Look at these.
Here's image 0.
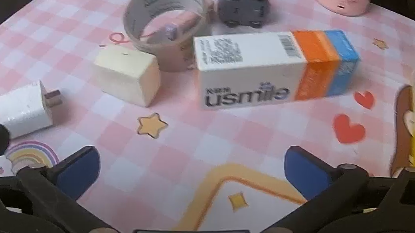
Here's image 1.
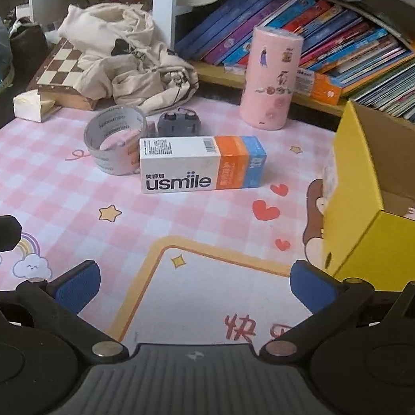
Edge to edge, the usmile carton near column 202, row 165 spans 6 centimeters.
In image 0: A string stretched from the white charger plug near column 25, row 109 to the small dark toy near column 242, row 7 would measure 25 centimeters.
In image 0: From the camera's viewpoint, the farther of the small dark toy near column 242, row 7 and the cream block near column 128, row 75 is the small dark toy.
